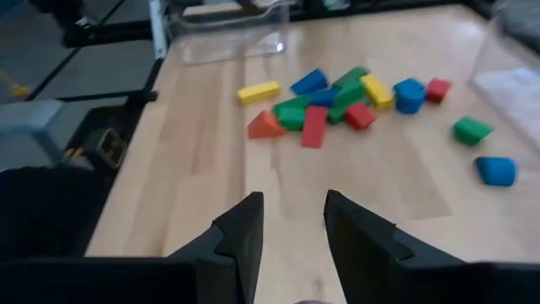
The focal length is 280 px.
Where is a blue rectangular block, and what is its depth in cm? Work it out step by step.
Position in the image: (321, 97)
Opposite edges: (310, 97), (333, 97)
Span in the image = 333 - 310 = 23 px
Real span ≈ 3.8 cm
Depth = focal length * real span / span in the image = 280 * 3.8 / 23 = 46.3 cm
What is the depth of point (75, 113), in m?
1.887
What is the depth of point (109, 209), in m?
0.352
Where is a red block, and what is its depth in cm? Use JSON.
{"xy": [315, 112], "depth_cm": 40.9}
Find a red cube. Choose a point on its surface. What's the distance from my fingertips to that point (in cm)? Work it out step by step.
Where the fingertips would meet: pixel (299, 200), depth ≈ 10.9 cm
Red cube: pixel (440, 85), depth ≈ 42.9 cm
Ahead = object depth - fingertip depth = 42.9 - 10.9 = 32.0 cm
Right of the fingertips ≈ 25.3 cm
Down from the fingertips ≈ -12.5 cm
Straight-line distance = sqrt(ahead^2 + right^2 + down^2) = sqrt(32.0^2 + 25.3^2 + (-12.5)^2) = 42.7 cm
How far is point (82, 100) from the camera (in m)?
2.024
